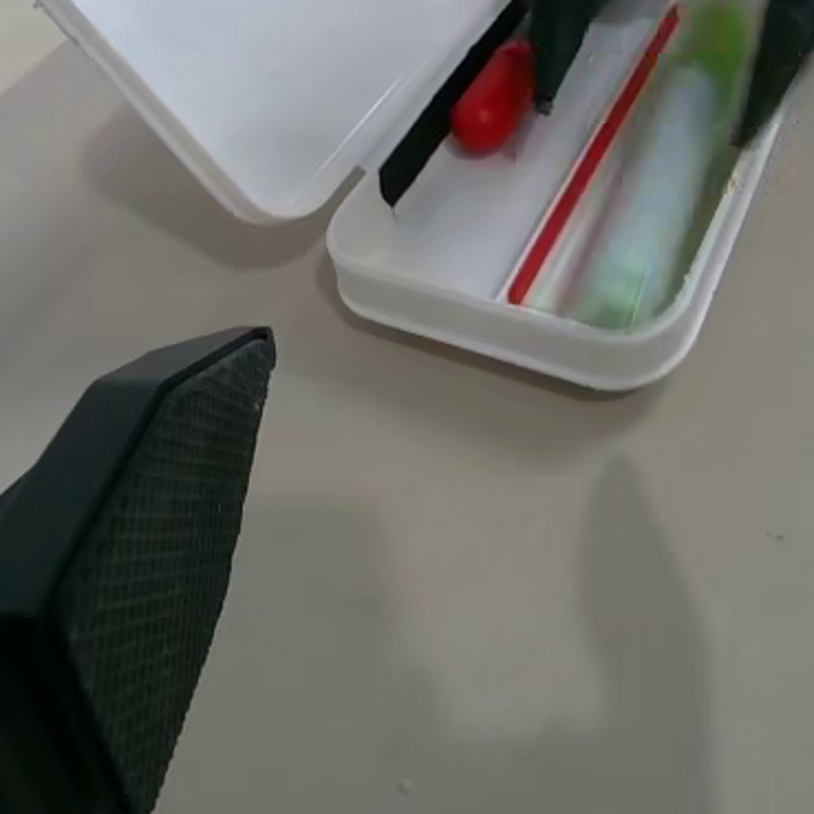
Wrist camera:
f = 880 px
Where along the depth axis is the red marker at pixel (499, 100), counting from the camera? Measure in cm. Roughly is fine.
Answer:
About 23 cm
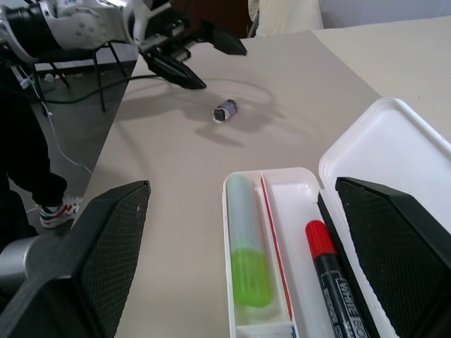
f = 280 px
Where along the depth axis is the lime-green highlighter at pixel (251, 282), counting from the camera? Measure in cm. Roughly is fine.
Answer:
About 19 cm
